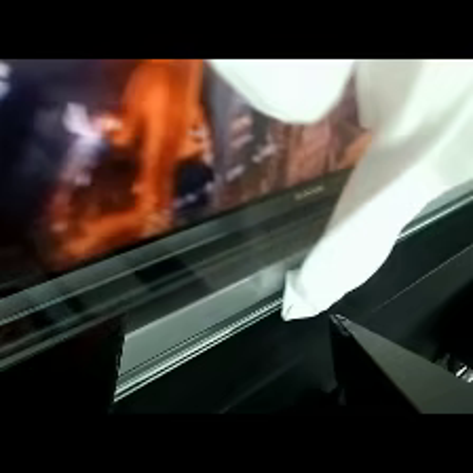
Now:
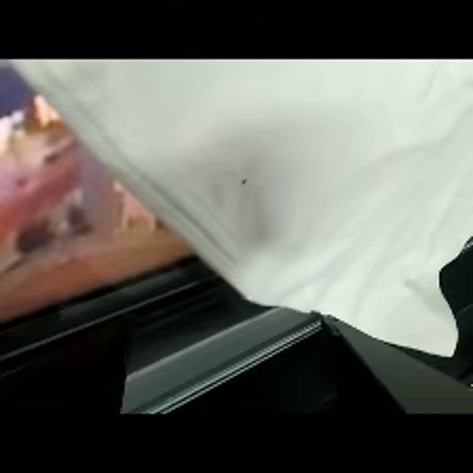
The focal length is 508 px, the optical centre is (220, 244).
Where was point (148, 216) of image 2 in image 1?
moved
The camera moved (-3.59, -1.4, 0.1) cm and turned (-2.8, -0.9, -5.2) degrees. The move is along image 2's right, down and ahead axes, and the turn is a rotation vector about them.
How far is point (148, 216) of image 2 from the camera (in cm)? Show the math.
In image 1: it moved, so can't triangulate
Estimated depth: about 17.6 cm
